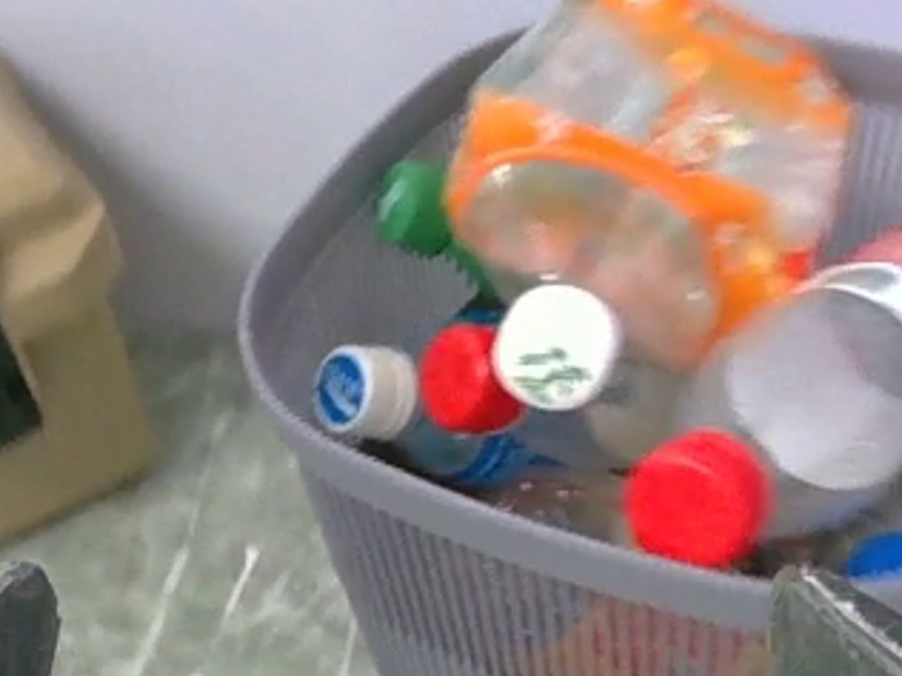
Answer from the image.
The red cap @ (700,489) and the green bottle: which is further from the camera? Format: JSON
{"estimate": "green bottle"}
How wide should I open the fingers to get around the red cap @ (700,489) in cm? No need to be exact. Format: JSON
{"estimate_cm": 3}
